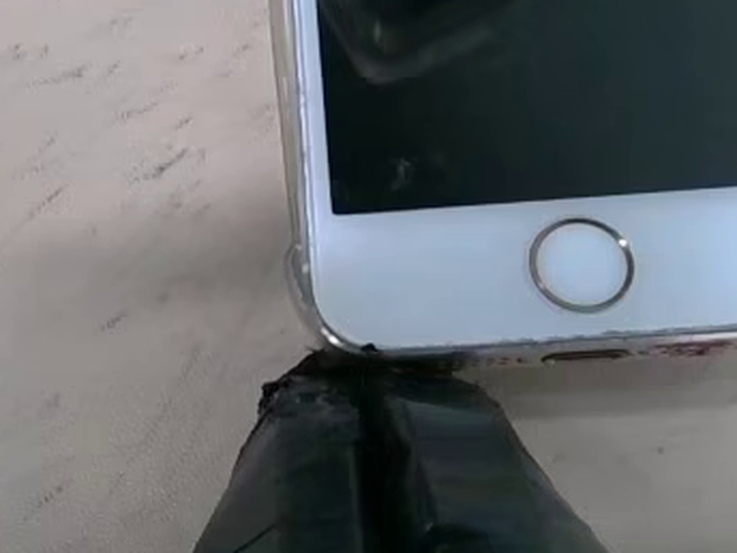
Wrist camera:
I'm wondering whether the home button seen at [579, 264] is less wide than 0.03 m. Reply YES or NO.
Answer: YES
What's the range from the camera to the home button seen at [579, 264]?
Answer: 3.5 in, roughly.
